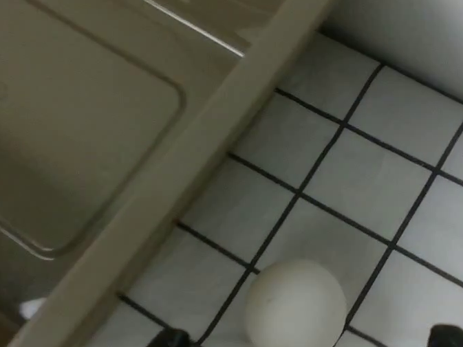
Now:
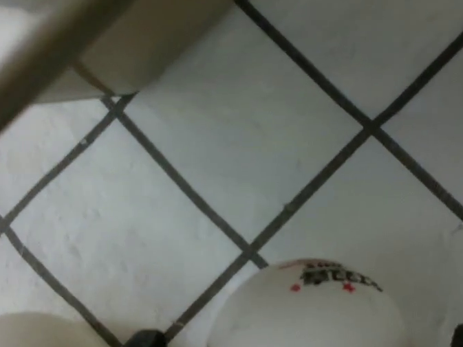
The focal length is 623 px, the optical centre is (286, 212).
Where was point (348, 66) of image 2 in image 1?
[189, 306]
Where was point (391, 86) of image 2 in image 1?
[212, 312]
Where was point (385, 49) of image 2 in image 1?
[206, 295]
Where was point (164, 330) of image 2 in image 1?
on the gripper
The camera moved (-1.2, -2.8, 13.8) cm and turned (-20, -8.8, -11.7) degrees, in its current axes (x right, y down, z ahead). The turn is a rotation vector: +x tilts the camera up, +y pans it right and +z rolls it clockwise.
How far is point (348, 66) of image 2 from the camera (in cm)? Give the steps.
Same point in image 1: (189, 306)
Lens distortion: small
With the camera's turn undone = (189, 306) rotated by (20, 8.8, 11.7) degrees = (291, 75)
Parallax in x = 291 - 348 = -57 px
Pixels from centre = 291 - 286 = 5 px
Depth = (focal length * move right - pixels from centre * move ahead) / parallax = (623 * (-1.2) - 5 * 13.8) / (-57) = (-747.6 - 69) / (-57) = -816.6 / (-57) = 14.3 cm
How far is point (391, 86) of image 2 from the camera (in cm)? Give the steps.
Same point in image 1: (212, 312)
Lens distortion: small
With the camera's turn undone = (212, 312) rotated by (20, 8.8, 11.7) degrees = (312, 86)
Parallax in x = 312 - 391 = -79 px
Pixels from centre = 312 - 286 = 26 px
Depth = (focal length * move right - pixels from centre * move ahead) / parallax = (623 * (-1.2) - 26 * 13.8) / (-79) = (-747.6 - 358.8) / (-79) = -1106.4 / (-79) = 14.0 cm
